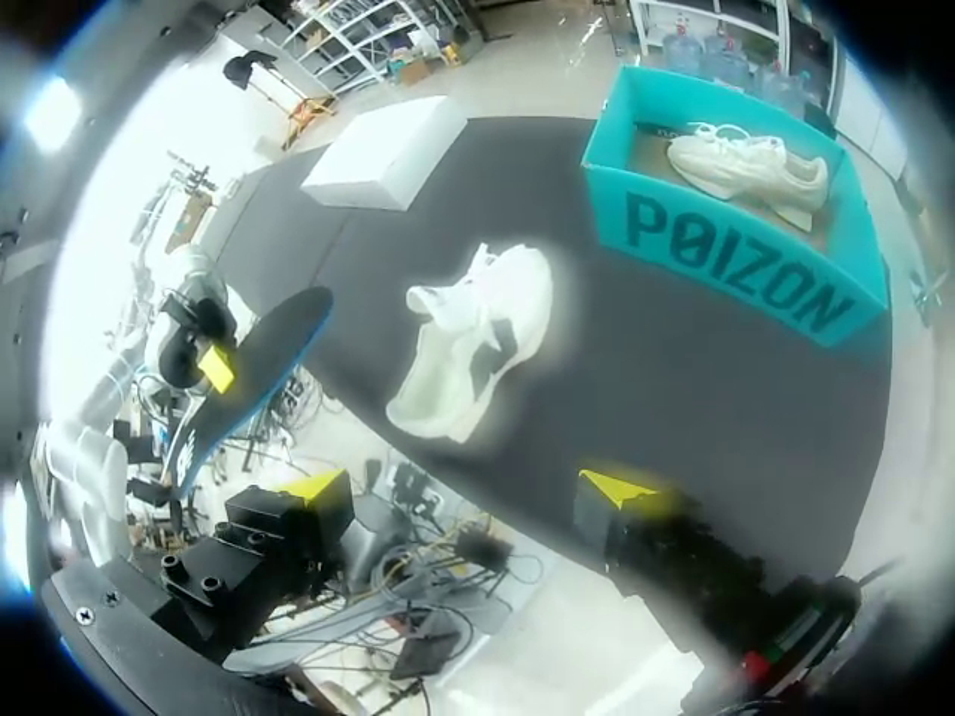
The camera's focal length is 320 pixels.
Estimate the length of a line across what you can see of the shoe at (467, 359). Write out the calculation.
Physical size ≈ 25.0 cm
Edges: (454, 440), (487, 250)
Size in the image = √((487 − 454)² + (440 − 250)²) = 193 px
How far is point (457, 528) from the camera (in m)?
1.042
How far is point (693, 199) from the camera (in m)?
0.216
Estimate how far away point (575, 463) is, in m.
0.360
